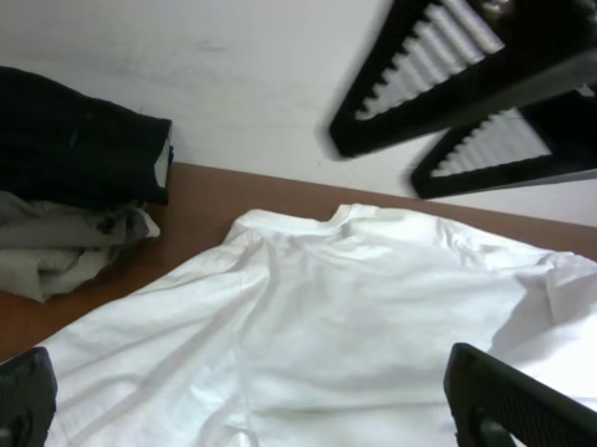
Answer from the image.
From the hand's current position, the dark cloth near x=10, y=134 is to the left.
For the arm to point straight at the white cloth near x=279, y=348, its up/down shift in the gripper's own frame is 0.16 m down.
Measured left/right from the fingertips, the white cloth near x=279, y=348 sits 0.02 m right.
